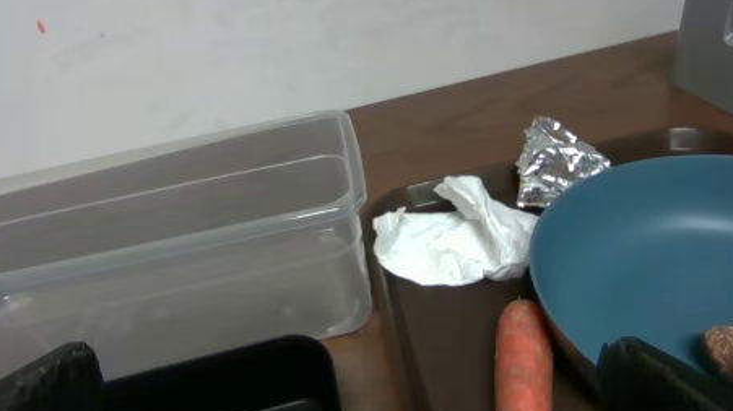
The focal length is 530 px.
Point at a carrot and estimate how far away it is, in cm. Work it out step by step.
Position in the image: (522, 341)
Opposite edges: (496, 386), (551, 386)
Span in pixels = 551 - 496 = 55 px
True span ≈ 2.5 cm
Depth = focal length * true span / span in pixels = 530 * 2.5 / 55 = 24.1 cm
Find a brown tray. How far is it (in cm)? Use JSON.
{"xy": [442, 317], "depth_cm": 31.7}
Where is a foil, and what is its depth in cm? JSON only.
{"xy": [559, 161], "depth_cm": 39.5}
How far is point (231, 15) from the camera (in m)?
0.550
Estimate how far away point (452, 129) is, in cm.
53.4
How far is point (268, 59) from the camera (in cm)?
58.0
